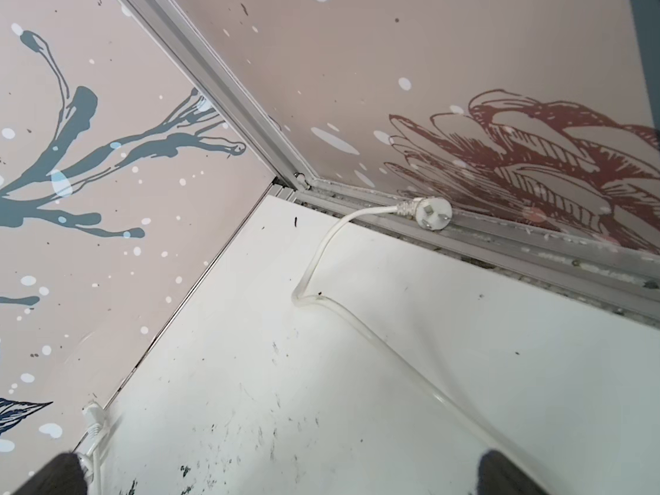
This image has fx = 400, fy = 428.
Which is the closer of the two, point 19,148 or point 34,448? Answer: Point 19,148.
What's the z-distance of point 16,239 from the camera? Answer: I'd estimate 41 centimetres.
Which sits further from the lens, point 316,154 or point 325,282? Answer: My answer is point 316,154.
